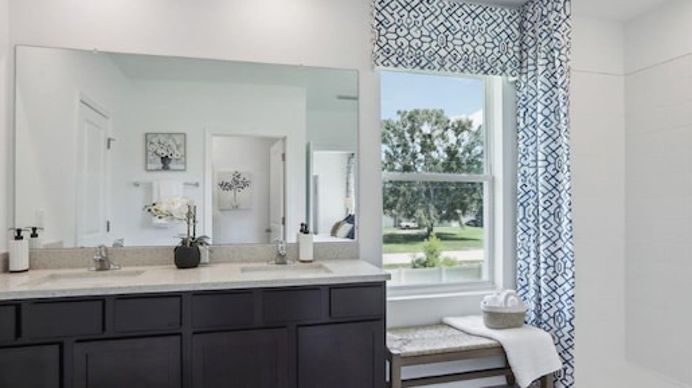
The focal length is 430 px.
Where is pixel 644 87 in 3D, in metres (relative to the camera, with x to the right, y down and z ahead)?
(2.16, -0.77, 3.19)

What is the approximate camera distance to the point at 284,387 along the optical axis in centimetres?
210

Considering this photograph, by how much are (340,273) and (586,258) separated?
2014mm

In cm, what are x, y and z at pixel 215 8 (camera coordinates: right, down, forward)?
(-77, -109, 256)

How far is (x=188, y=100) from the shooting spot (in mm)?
2542

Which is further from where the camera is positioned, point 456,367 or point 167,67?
point 456,367

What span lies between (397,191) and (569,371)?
5.14 ft

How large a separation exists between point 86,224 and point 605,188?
347 cm

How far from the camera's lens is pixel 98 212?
2.41 m

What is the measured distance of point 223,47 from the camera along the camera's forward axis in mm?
2579

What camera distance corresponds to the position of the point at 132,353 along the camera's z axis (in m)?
1.92

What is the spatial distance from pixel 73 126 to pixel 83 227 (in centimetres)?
56

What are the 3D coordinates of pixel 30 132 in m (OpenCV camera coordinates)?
(-1.70, -0.33, 2.32)

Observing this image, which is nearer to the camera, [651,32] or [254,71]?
[254,71]

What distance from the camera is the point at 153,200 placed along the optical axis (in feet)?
8.19

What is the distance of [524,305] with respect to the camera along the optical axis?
109 inches

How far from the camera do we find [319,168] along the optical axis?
273 centimetres

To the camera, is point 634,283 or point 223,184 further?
point 634,283

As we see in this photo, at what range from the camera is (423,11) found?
111 inches

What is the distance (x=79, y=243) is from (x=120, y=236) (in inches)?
8.0

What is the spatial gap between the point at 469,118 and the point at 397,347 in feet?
5.72
